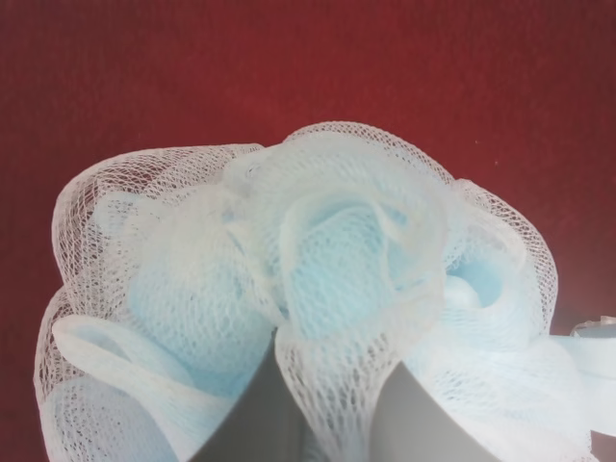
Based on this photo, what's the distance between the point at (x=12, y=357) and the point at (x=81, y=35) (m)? approximately 0.141 metres
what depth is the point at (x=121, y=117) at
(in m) approximately 0.241 metres
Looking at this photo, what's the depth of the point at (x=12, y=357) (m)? approximately 0.258 metres
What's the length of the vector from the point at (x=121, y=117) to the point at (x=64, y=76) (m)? approximately 0.031 metres
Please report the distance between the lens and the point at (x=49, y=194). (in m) approximately 0.250 metres
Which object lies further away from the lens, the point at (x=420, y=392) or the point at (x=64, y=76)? the point at (x=64, y=76)
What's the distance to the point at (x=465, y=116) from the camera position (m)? approximately 0.211 metres
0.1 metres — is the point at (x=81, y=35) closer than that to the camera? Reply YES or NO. NO
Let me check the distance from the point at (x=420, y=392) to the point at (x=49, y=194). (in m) approximately 0.212 metres
